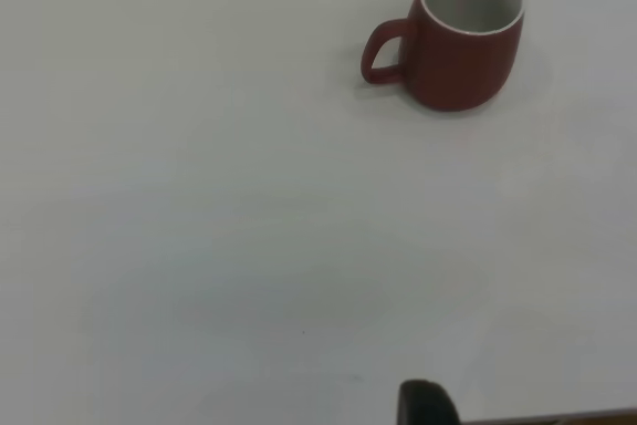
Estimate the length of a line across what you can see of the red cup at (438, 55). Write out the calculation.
Physical size ≈ 11.5 cm
Edge pixels: (363, 55), (514, 55)
Size in pixels = 514 − 363 = 151 px
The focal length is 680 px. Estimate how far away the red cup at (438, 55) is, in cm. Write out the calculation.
Depth = focal length × physical size / size in pixels = 680 × 11.5 / 151 = 51.8 cm
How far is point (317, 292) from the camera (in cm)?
50.2
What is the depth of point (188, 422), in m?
0.462
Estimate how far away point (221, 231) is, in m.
0.525
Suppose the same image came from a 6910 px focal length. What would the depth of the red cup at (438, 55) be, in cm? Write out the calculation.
Depth = focal length × physical size / size in pixels = 6910 × 11.5 / 151 = 526.3 cm
